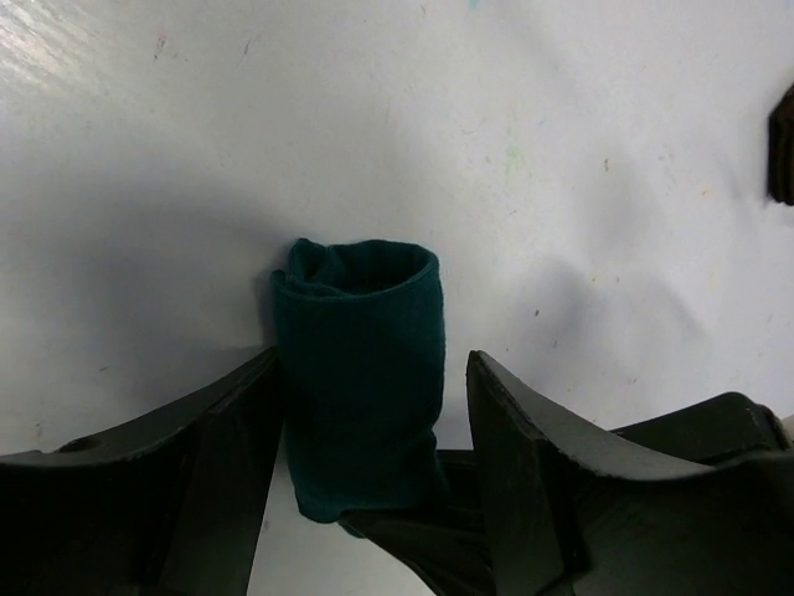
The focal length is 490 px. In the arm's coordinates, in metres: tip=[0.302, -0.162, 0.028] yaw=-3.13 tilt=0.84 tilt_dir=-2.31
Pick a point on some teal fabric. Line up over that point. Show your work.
Teal fabric: pixel (356, 307)
Where the gripper would land: (376, 358)
Error right in the image ≈ -0.016 m
Error up in the image ≈ 0.023 m
Image right, in the arm's axes = (cos(yaw), sin(yaw)) = (cos(-3.13), sin(-3.13)) = (-1.000, -0.012)
Image up, in the arm's axes = (-sin(yaw), cos(yaw)) = (0.012, -1.000)
Move = error right × image right + error up × image up = -0.016 × (-1.000, -0.012) + 0.023 × (0.012, -1.000) = (0.016, -0.023) m
Goal = tip + move = (0.302, -0.162) + (0.016, -0.023) = (0.318, -0.185) m
Distance to move = √(0.016² + (-0.023)²) = 0.028 m
Lined up before moving (within 0.02 m)? 0.028 ≥ 0.02, so no
